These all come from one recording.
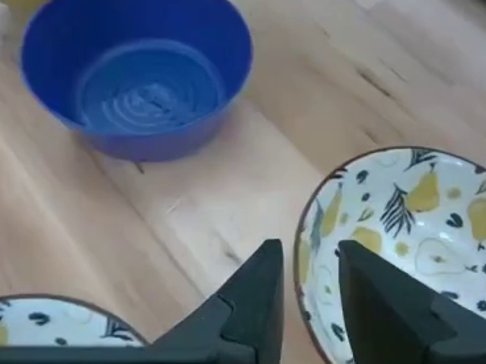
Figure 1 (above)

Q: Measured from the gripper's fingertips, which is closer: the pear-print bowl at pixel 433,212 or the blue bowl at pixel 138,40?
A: pear-print bowl
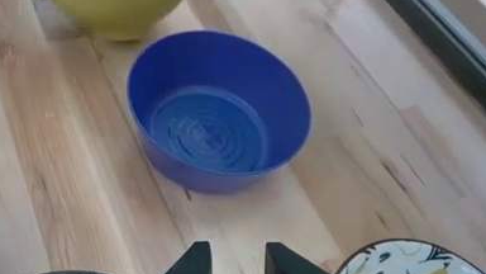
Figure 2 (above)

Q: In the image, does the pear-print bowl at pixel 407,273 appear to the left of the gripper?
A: No.
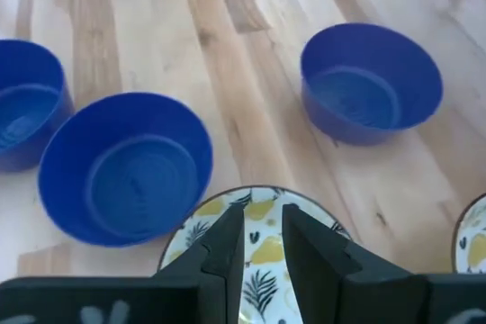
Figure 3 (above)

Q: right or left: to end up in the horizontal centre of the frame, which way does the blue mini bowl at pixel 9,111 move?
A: right
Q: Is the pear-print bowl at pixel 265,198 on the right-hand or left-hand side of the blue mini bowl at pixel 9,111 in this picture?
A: right
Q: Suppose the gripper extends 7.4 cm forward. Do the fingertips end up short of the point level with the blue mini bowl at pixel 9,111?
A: Yes.
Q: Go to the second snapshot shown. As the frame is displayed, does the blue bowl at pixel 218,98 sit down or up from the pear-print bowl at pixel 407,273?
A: up
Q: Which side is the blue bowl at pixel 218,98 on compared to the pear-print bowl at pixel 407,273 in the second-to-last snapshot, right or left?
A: left
